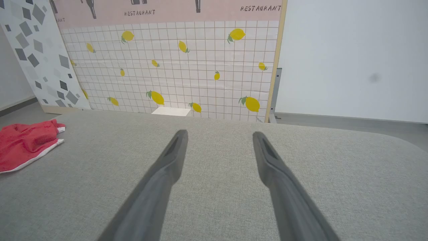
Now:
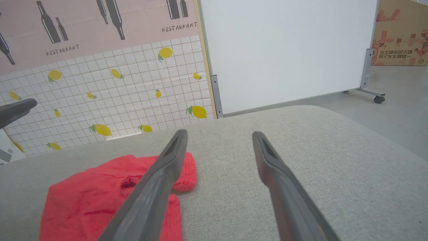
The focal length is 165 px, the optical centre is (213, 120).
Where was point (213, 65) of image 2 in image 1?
[282, 57]
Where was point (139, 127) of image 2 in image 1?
[189, 104]
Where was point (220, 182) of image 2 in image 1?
hidden
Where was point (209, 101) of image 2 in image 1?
[266, 96]
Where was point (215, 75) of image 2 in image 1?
[280, 69]
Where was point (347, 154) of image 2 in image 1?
out of view
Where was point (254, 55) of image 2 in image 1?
[334, 56]
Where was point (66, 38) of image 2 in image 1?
[145, 2]
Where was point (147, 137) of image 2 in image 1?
[209, 124]
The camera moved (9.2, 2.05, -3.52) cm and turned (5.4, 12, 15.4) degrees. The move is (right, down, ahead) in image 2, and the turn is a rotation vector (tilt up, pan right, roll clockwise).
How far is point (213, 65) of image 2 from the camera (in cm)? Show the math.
Same point in image 1: (282, 57)
Lens distortion: small
Without the rotation = (282, 57) rotated by (-5.4, -12, -15.4) degrees = (228, 67)
Disparity in x = 228 - 213 = 15 px
Pixels from centre = 228 - 213 = 15 px
Depth = (focal length * move right - pixels from centre * move ahead) / disparity = (165 * 9.2 - 15 * (-3.52)) / 15 = (1518 - (-52.8)) / 15 = 1570.8 / 15 = 104.7 cm
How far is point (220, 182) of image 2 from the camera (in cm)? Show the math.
Same point in image 1: hidden, so can't triangulate
Estimated depth: about 25.8 cm
